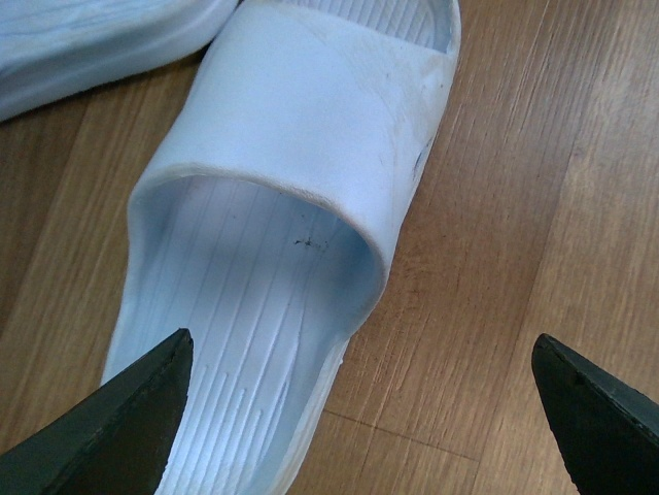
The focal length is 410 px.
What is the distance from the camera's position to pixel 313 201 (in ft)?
0.374

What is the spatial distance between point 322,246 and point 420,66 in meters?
0.076

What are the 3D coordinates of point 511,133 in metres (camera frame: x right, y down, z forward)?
(0.082, -0.054, 0.185)

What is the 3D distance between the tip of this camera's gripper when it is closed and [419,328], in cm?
8.0

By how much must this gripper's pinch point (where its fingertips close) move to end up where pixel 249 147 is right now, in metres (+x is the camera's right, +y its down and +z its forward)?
(-0.031, -0.052, 0.017)

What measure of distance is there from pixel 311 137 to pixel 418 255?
7.9 cm

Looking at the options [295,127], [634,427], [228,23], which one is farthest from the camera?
[228,23]

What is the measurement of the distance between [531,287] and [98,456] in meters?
0.171

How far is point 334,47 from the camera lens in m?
0.136

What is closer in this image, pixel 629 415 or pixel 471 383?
pixel 629 415

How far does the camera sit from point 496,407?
174 millimetres

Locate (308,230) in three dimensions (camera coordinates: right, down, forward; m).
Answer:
(-0.009, -0.009, 0.168)

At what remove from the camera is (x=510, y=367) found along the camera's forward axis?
0.575 feet

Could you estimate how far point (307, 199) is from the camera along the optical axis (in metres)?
0.114

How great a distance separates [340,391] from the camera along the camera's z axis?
17.1cm

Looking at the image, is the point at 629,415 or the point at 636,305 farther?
the point at 636,305

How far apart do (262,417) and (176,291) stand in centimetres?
6.0

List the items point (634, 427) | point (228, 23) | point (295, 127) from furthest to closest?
point (228, 23) > point (295, 127) > point (634, 427)

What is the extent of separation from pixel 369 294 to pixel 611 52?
16.9 cm

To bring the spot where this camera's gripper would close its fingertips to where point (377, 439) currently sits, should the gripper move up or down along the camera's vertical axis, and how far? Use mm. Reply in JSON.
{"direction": "down", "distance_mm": 55}

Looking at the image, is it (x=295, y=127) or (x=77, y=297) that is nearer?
(x=295, y=127)

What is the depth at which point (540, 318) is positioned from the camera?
0.178 m

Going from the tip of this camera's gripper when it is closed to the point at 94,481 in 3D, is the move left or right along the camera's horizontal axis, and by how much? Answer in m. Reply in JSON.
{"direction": "left", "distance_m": 0.045}

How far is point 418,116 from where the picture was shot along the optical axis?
141mm

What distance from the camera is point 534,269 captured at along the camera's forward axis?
0.180 metres

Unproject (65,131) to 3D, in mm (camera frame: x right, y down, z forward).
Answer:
(-114, -52, 175)
